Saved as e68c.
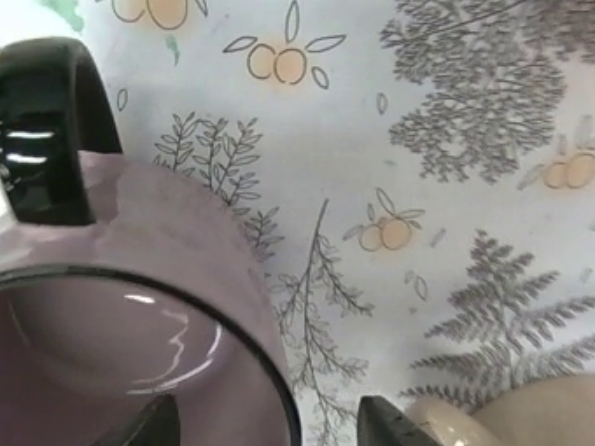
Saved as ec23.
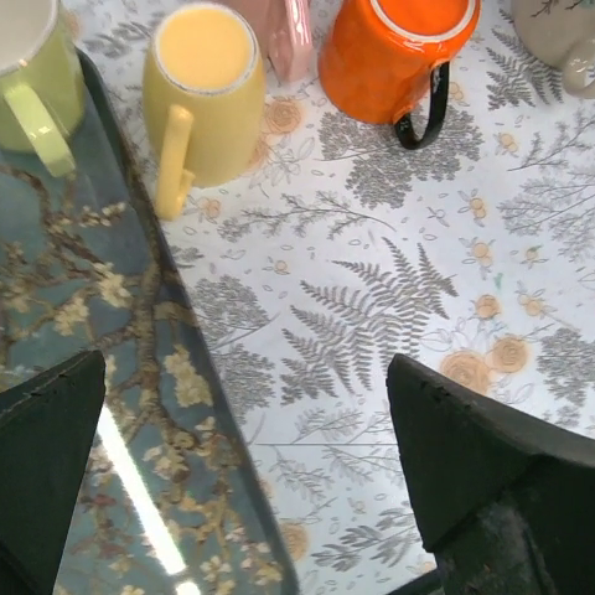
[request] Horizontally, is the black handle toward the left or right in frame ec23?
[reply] right
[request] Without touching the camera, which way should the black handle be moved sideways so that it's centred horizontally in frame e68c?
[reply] right
